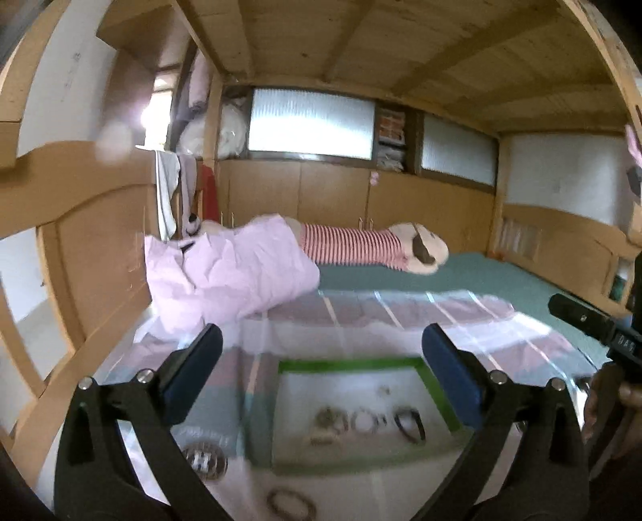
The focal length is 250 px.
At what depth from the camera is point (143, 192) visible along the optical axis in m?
0.526

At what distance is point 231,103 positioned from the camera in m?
1.152

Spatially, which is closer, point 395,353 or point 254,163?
point 395,353

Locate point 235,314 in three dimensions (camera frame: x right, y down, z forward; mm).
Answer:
(-222, 158, 603)

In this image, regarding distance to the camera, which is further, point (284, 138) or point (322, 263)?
point (284, 138)

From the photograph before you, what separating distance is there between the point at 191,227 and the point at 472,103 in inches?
61.79

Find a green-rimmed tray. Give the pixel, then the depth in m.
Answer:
(352, 364), 0.421 m

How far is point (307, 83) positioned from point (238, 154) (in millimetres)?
534

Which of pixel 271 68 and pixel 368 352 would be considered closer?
pixel 368 352

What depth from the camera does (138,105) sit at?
1622 mm

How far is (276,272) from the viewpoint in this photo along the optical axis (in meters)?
0.726

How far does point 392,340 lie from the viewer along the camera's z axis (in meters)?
0.589

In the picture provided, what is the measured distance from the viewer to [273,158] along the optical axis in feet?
4.146

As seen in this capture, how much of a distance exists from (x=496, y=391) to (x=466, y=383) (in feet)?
0.041

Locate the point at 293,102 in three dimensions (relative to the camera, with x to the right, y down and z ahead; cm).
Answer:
(-15.3, -85.5, 119.5)

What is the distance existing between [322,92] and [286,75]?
245 mm

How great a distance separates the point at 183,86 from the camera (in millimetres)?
1000

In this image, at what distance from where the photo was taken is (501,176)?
4.589 ft
